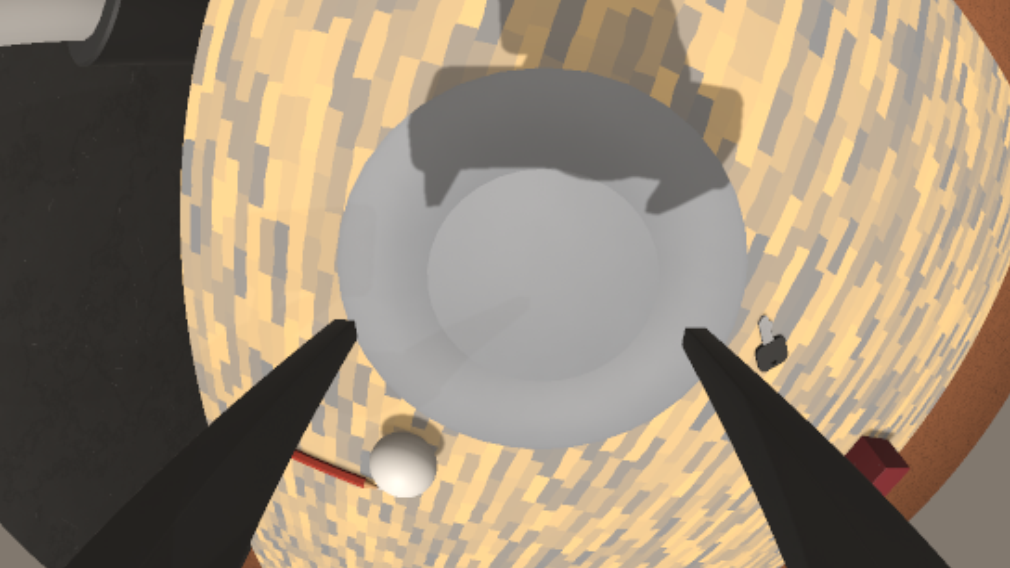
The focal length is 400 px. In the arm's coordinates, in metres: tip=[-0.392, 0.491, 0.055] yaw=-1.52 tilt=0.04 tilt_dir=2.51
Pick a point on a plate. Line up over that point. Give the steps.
Plate: at (541, 257)
Where the gripper would land: (526, 235)
Gap right in the picture ≈ 0.007 m
Gap up in the picture ≈ -0.009 m
Picture right, in the arm's axes = (cos(yaw), sin(yaw)) = (cos(-1.52), sin(-1.52)) = (0.051, -0.999)
Picture up, in the arm's axes = (-sin(yaw), cos(yaw)) = (0.999, 0.051)
Move = gap right · picture right + gap up · picture up = 0.007 · (0.051, -0.999) + (-0.009) · (0.999, 0.051) = (-0.009, -0.007) m
Goal = tip + move = (-0.392, 0.491) + (-0.009, -0.007) = (-0.401, 0.484) m
Distance to move = √((-0.009)² + (-0.007)²) = 0.011 m
Lined up before the move (within 0.02 m)? 0.011 < 0.02, so yes
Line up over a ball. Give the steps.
Ball: at (403, 464)
Where the gripper would land: (526, 235)
Gap right in the picture ≈ -0.067 m
Gap up in the picture ≈ -0.127 m
Picture right, in the arm's axes = (cos(yaw), sin(yaw)) = (cos(-1.52), sin(-1.52)) = (0.051, -0.999)
Picture up, in the arm's axes = (-sin(yaw), cos(yaw)) = (0.999, 0.051)
Move = gap right · picture right + gap up · picture up = -0.067 · (0.051, -0.999) + (-0.127) · (0.999, 0.051) = (-0.130, 0.060) m
Goal = tip + move = (-0.392, 0.491) + (-0.130, 0.060) = (-0.522, 0.551) m
Distance to move = √((-0.130)² + 0.060²) = 0.143 m
Lined up before the move (within 0.02 m)? 0.143 ≥ 0.02, so no
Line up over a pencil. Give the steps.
Pencil: at (333, 470)
Where the gripper would land: (526, 235)
Gap right in the picture ≈ -0.141 m
Gap up in the picture ≈ -0.184 m
Picture right, in the arm's axes = (cos(yaw), sin(yaw)) = (cos(-1.52), sin(-1.52)) = (0.051, -0.999)
Picture up, in the arm's axes = (-sin(yaw), cos(yaw)) = (0.999, 0.051)
Move = gap right · picture right + gap up · picture up = -0.141 · (0.051, -0.999) + (-0.184) · (0.999, 0.051) = (-0.191, 0.131) m
Goal = tip + move = (-0.392, 0.491) + (-0.191, 0.131) = (-0.583, 0.622) m
Distance to move = √((-0.191)² + 0.131²) = 0.232 m
Lined up before the move (within 0.02 m)? 0.232 ≥ 0.02, so no
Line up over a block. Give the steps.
Block: at (879, 463)
Where the gripper would land: (526, 235)
Gap right in the picture ≈ 0.301 m
Gap up in the picture ≈ -0.172 m
Picture right, in the arm's axes = (cos(yaw), sin(yaw)) = (cos(-1.52), sin(-1.52)) = (0.051, -0.999)
Picture up, in the arm's axes = (-sin(yaw), cos(yaw)) = (0.999, 0.051)
Move = gap right · picture right + gap up · picture up = 0.301 · (0.051, -0.999) + (-0.172) · (0.999, 0.051) = (-0.156, -0.309) m
Goal = tip + move = (-0.392, 0.491) + (-0.156, -0.309) = (-0.548, 0.182) m
Distance to move = √((-0.156)² + (-0.309)²) = 0.346 m
Lined up before the move (within 0.02 m)? 0.346 ≥ 0.02, so no
